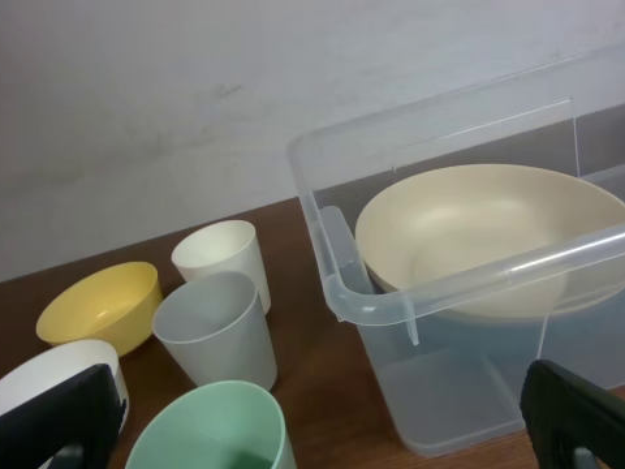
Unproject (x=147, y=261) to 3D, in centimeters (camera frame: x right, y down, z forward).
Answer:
(-22.4, 3.6, 58.2)

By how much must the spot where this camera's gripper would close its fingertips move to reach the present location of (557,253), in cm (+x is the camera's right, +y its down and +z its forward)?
(10.0, -2.6, 7.6)

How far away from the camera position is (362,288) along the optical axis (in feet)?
0.637

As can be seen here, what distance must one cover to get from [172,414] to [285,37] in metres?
0.467

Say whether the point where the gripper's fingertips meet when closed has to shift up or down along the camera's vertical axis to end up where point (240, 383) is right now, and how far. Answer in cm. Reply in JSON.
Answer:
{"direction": "down", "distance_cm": 4.5}

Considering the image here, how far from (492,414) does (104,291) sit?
410mm

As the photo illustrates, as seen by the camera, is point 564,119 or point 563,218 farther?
point 564,119

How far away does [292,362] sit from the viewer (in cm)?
34.6

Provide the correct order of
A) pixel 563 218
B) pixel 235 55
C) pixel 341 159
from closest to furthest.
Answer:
pixel 563 218
pixel 341 159
pixel 235 55

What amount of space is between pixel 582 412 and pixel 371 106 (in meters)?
0.554

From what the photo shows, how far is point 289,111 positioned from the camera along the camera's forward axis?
0.576m

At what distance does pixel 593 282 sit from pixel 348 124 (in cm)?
25.0

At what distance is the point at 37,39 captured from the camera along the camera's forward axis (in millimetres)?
518

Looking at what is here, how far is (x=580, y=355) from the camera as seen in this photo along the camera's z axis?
222 mm

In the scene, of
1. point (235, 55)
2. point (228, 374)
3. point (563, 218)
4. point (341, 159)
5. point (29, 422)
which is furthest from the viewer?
point (235, 55)

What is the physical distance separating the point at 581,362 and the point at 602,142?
1.002 ft

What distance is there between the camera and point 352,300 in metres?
0.180

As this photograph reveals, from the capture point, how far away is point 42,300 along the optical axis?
56.3 centimetres

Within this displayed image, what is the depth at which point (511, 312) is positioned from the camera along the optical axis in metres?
0.194

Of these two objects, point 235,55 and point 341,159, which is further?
point 235,55

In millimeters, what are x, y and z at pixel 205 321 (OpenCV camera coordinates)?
(-83, 67, 331)

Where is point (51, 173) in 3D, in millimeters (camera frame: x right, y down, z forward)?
(-358, -83, 589)

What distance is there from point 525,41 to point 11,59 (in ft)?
2.175

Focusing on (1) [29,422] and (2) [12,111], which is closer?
(1) [29,422]

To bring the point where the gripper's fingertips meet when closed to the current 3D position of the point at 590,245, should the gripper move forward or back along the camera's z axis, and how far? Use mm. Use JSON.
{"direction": "forward", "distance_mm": 74}

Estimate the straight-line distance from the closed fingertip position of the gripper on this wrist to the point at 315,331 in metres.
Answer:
0.280

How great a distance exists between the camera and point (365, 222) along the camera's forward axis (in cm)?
35.5
